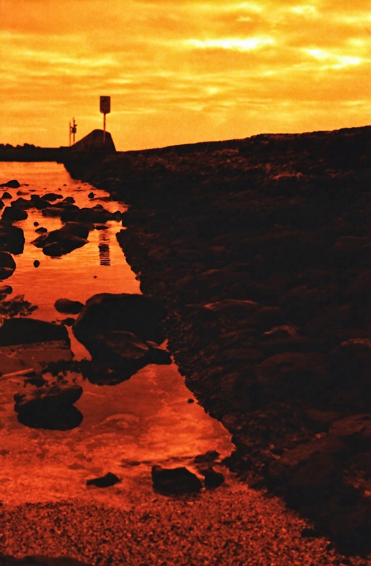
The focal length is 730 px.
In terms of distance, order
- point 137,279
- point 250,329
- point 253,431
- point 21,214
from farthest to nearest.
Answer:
point 21,214 > point 137,279 > point 250,329 > point 253,431

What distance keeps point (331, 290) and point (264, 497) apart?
6174 millimetres

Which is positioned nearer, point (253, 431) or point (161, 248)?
point (253, 431)

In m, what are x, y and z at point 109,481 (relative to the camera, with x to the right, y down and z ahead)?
(-0.92, 2.39, 8.75)

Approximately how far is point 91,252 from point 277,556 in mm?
14691

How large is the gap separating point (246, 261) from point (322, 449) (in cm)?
784

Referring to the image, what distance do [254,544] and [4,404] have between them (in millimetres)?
4729

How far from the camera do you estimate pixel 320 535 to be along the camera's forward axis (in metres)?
7.80

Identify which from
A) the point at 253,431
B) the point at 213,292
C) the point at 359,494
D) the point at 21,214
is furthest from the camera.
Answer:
the point at 21,214

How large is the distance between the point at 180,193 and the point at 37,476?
18489 millimetres

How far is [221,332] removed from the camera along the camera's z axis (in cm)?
1291

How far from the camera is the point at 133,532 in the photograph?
25.4 feet

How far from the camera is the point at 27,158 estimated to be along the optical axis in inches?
2564

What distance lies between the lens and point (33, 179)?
143 ft

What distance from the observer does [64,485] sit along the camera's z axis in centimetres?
873

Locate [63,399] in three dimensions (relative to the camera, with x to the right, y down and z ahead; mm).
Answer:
(-1784, 1703, 10602)

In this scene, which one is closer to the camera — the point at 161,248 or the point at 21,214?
the point at 161,248

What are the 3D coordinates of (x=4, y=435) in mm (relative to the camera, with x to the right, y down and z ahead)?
(-2476, 2076, 9922)

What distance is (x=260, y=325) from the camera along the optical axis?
1281 cm

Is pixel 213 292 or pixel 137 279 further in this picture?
pixel 137 279

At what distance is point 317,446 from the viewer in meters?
9.09

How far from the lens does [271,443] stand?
31.6 feet

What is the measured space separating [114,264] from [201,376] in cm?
820
